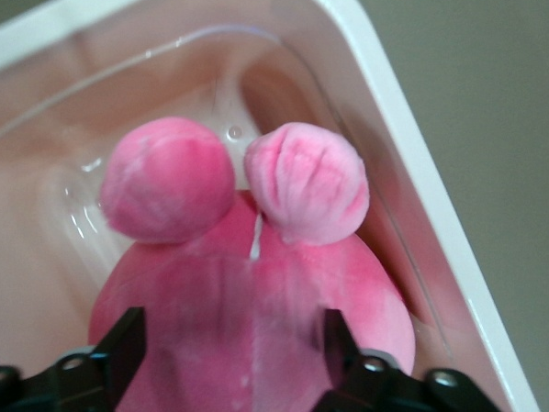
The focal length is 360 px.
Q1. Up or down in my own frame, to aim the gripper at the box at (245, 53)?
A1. up

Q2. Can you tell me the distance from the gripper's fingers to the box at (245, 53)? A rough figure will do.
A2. 16 centimetres

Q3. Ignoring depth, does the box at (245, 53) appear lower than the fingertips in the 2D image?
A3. no

